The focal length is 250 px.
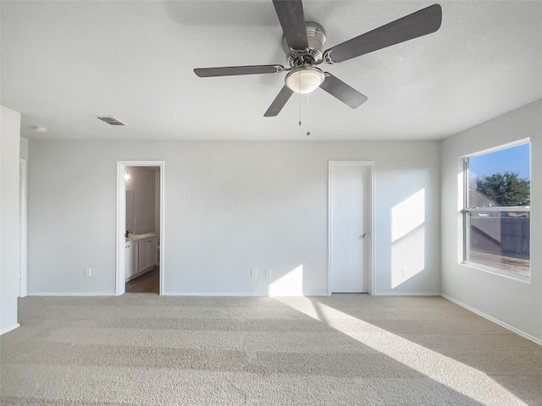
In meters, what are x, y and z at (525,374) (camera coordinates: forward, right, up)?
(2.10, 2.17, -1.46)

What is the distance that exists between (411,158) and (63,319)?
5470 mm

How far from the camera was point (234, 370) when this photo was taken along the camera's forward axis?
84.0 inches

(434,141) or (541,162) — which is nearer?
(541,162)

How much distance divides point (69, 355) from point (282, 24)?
3253 mm

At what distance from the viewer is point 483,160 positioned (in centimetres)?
337

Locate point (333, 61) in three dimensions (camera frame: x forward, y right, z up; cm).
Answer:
(146, 37, 84)

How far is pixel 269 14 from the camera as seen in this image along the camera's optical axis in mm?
1425

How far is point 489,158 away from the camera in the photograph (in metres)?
3.27

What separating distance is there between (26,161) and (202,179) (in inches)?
112

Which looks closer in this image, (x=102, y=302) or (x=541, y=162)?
(x=541, y=162)

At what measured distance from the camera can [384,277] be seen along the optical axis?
403 centimetres

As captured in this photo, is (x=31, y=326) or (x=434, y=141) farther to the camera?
(x=434, y=141)

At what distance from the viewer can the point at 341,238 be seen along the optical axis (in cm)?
414

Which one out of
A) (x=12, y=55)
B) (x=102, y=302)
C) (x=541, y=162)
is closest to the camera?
(x=12, y=55)

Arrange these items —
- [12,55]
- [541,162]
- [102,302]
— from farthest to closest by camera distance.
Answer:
[102,302]
[541,162]
[12,55]

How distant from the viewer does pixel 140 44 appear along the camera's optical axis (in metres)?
1.68

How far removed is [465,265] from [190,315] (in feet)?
12.8

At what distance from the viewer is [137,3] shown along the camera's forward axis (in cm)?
136

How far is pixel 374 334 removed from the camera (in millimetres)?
2752

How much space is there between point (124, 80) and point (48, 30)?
1.99ft

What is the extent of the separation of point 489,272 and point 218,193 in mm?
3916

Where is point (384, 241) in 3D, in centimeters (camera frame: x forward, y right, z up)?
(403, 185, -63)
